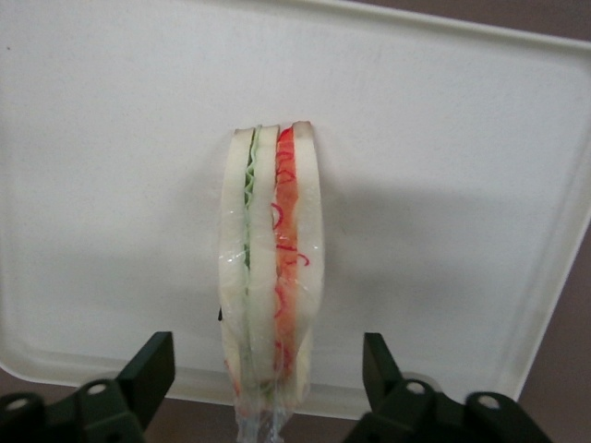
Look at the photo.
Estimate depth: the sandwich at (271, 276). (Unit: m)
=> 0.155 metres
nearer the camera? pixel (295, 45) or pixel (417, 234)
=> pixel (295, 45)
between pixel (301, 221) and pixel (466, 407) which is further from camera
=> pixel (301, 221)
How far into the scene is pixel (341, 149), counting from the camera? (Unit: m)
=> 0.216 metres
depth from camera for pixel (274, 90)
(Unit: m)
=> 0.206 metres
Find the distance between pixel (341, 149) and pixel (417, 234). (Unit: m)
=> 0.074 metres
